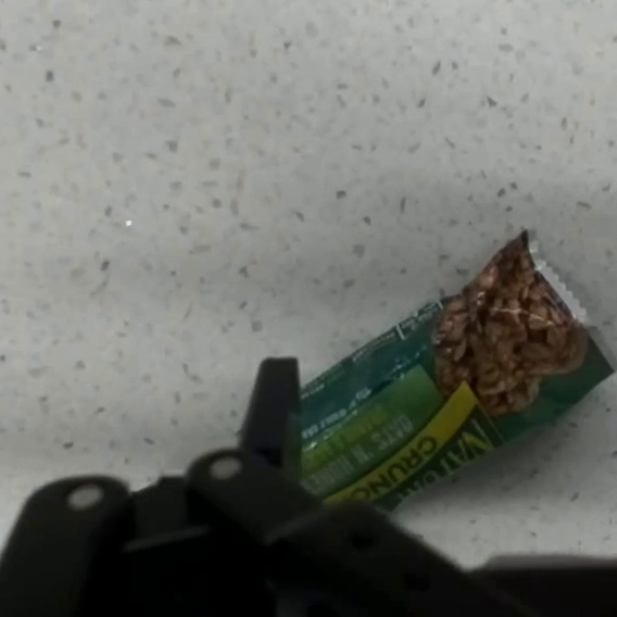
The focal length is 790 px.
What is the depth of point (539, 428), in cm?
23.4
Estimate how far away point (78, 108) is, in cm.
18.8
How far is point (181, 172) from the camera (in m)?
0.20
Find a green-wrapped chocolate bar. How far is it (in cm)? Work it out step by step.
Location: (483, 366)
Edges: (394, 328), (482, 453)
Apparent size = √((482 - 394)² + (453 - 328)²) = 153 px
Real size ≈ 4.0 cm
Distance from the camera = focal length · real size / apparent size = 790 · 4.0 / 153 = 20.7 cm
